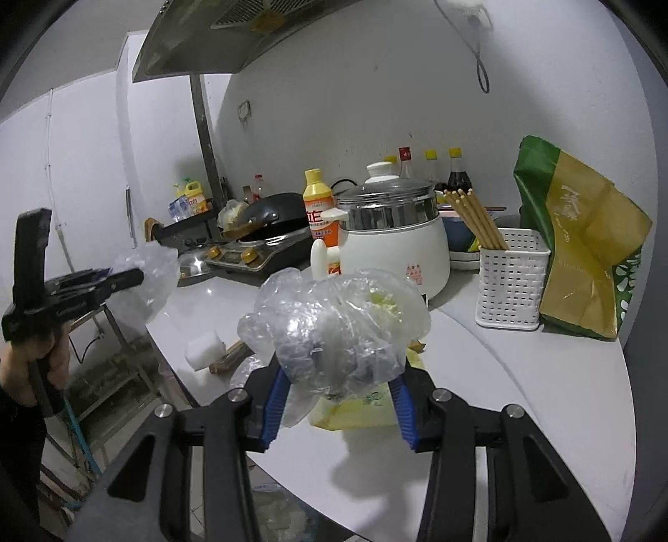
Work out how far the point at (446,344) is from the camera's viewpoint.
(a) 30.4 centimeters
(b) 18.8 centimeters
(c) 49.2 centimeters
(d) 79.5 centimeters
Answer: a
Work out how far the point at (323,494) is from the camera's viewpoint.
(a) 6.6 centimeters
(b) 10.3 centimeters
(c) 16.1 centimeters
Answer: c
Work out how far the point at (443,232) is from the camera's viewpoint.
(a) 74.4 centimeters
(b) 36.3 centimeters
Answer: b
